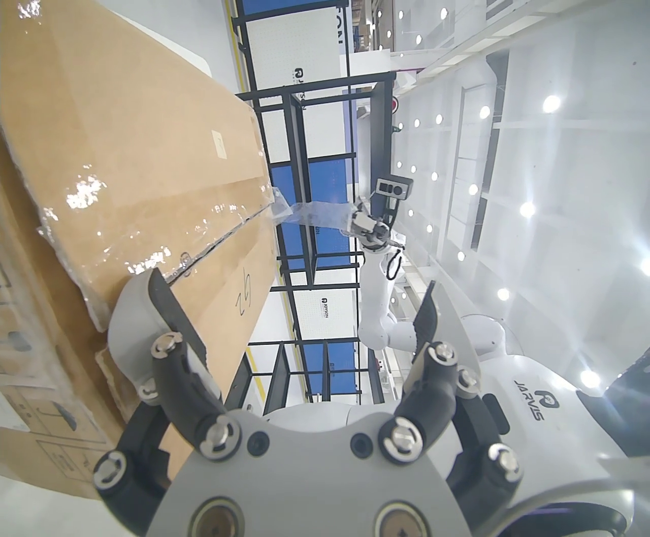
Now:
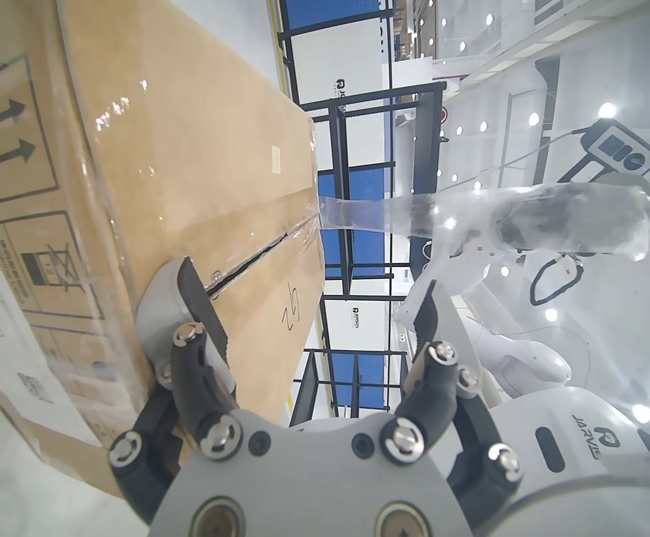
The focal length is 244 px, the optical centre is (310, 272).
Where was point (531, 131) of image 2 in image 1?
[483, 124]
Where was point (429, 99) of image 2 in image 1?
[380, 89]
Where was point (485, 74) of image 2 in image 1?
[439, 68]
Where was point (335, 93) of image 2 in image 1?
[293, 82]
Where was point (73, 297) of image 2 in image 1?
out of view
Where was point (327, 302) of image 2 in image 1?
[295, 294]
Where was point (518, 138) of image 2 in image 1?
[470, 130]
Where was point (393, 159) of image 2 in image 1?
[354, 151]
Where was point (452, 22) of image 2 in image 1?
[409, 15]
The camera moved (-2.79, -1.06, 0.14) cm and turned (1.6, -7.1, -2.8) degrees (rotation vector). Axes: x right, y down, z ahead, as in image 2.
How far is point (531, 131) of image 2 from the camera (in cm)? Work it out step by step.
In image 1: (483, 124)
Lens distortion: too large to triangulate
Depth by eye ≈ 386.2 cm
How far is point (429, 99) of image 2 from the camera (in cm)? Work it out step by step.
In image 1: (380, 89)
Lens distortion: too large to triangulate
Depth by eye ≈ 79.1 cm
